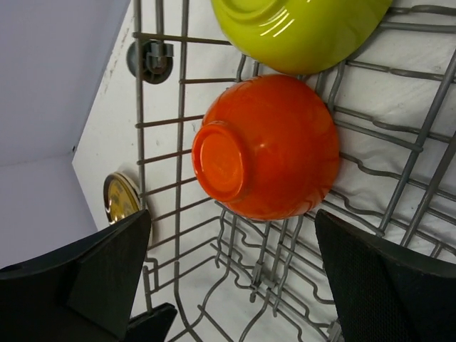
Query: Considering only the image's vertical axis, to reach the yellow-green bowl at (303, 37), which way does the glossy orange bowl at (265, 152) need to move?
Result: up
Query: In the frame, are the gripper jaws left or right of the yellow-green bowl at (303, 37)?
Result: left
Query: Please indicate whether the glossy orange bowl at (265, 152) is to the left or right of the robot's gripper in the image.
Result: right
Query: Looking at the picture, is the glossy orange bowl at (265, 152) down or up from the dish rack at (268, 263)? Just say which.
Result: up
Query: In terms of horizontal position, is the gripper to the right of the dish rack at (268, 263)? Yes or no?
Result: no
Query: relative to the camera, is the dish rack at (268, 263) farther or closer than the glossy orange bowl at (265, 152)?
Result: farther
